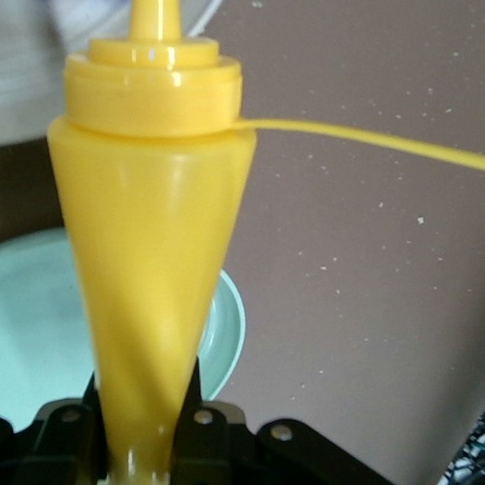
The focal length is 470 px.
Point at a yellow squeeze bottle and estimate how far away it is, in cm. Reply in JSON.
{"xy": [150, 157], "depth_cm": 9.5}
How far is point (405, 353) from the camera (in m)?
0.444
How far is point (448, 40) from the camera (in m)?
0.253
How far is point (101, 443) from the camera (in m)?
0.124
